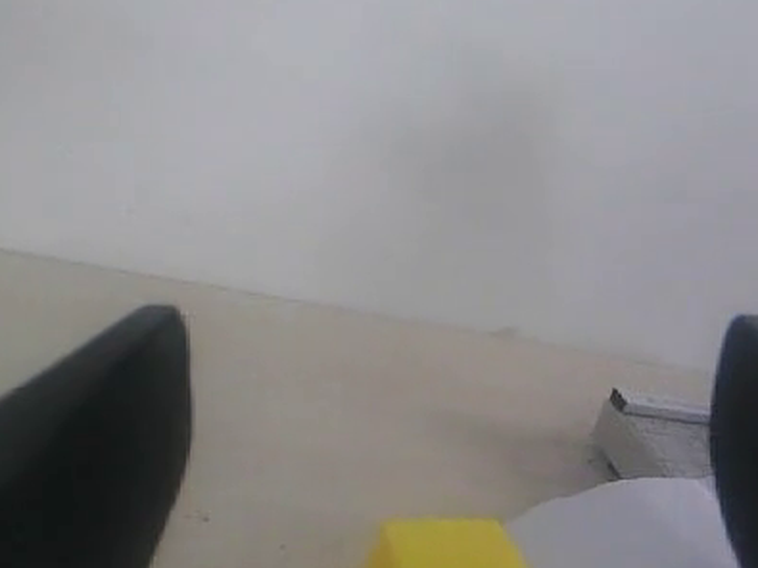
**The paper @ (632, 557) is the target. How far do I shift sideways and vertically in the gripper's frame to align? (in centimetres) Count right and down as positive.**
(9.8, 30.4)

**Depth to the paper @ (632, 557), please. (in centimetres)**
50.0

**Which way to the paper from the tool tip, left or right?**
right

